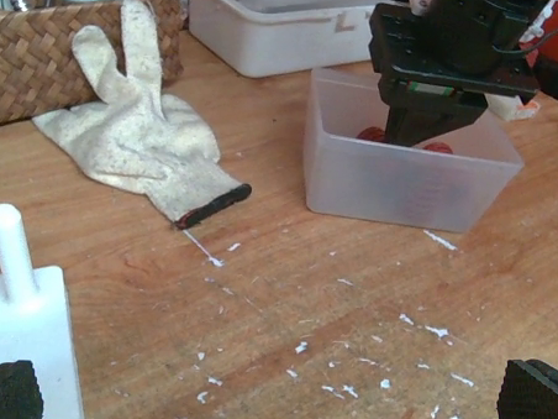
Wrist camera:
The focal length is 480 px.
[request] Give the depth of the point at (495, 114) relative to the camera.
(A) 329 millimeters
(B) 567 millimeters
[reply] B
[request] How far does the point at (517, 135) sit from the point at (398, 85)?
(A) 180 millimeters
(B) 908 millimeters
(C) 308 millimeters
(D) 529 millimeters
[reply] C
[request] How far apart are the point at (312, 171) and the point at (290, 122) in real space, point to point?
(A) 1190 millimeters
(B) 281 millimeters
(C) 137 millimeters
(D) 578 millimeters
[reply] C
